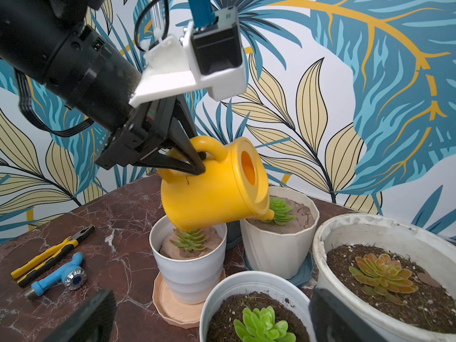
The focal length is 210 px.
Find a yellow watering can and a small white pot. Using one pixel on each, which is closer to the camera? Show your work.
Yellow watering can: at (209, 197), depth: about 24.2 cm
Small white pot: at (189, 273), depth: about 30.4 cm
Compare the depths: 24.2 < 30.4
Closer to the camera: yellow watering can
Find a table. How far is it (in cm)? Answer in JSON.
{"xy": [118, 220], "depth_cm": 59.1}
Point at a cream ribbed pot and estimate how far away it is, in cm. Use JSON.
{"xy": [281, 245], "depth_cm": 32.0}
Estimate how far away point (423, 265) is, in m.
0.277
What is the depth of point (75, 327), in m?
0.070
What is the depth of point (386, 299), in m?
0.247
